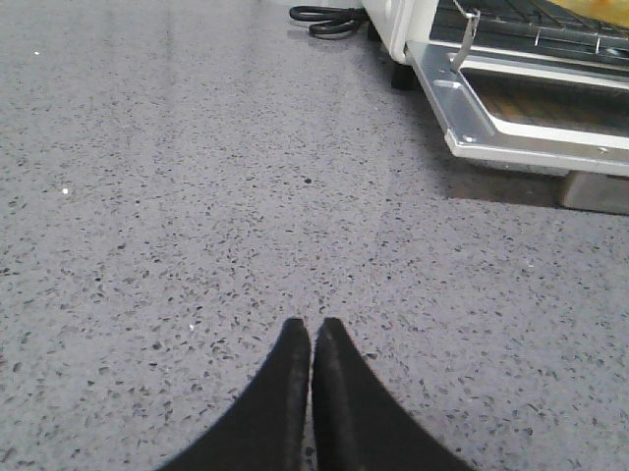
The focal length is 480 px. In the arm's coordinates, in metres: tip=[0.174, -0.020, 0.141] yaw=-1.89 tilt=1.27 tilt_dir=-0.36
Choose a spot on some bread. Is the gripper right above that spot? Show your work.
Bread: pixel (607, 15)
Going straight down, the gripper lands at: (291, 441)
Gap right in the picture ≈ 0.196 m
Gap up in the picture ≈ 0.273 m
Picture right, in the arm's axes = (cos(yaw), sin(yaw)) = (cos(-1.89), sin(-1.89)) = (-0.314, -0.949)
Picture up, in the arm's axes = (-sin(yaw), cos(yaw)) = (0.949, -0.314)
Move = gap right * picture right + gap up * picture up = 0.196 * (-0.314, -0.949) + 0.273 * (0.949, -0.314) = (0.198, -0.272) m
Target = tip + move = (0.174, -0.020) + (0.198, -0.272) = (0.372, -0.292) m
Length of the move = sqrt(0.198^2 + (-0.272)^2) = 0.336 m
Lined up (within 0.02 m)? 0.336 >= 0.02, so no
